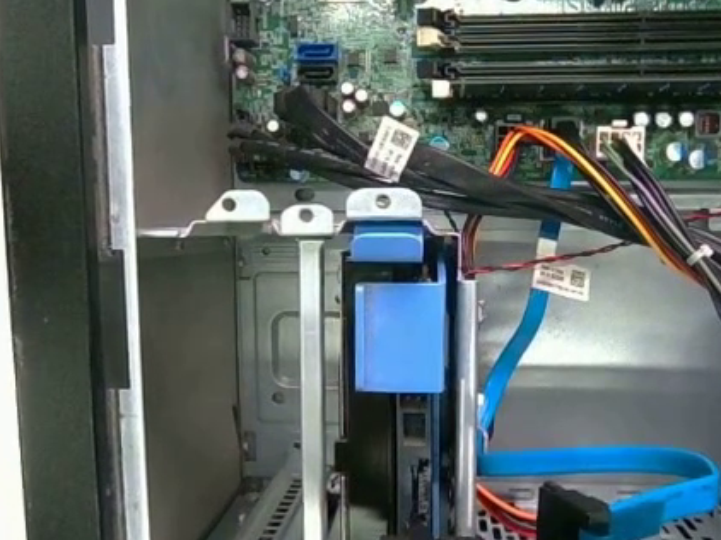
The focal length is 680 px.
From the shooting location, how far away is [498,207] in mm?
237

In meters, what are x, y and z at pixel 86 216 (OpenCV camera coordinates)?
(-0.059, -0.012, 0.149)

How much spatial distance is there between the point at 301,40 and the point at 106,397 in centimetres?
19.4

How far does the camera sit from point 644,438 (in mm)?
310

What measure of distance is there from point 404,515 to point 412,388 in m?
0.034

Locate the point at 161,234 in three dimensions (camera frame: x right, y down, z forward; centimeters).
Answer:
(-4.8, -0.8, 16.5)

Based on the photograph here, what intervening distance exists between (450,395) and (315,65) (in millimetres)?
176

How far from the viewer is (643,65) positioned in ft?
0.905

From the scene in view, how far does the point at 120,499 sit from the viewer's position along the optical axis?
0.518 ft

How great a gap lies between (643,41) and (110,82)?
0.218 meters

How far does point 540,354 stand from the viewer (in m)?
0.314

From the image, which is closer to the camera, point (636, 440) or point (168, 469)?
point (168, 469)

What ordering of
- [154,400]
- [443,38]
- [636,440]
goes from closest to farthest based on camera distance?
1. [154,400]
2. [443,38]
3. [636,440]

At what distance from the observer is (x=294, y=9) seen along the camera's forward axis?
11.72 inches

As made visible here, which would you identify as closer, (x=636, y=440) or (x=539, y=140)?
(x=539, y=140)

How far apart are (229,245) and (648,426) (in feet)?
0.696

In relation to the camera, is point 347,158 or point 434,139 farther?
point 434,139

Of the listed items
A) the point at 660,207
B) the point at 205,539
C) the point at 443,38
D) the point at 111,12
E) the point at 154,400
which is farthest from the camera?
the point at 443,38

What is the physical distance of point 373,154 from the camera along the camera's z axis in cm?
23.2

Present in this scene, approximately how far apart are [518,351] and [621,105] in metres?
0.113

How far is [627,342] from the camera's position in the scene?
0.309m

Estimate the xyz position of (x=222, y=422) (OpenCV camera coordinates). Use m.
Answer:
(-0.059, 0.066, 0.291)

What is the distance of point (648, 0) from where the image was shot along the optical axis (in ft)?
0.922
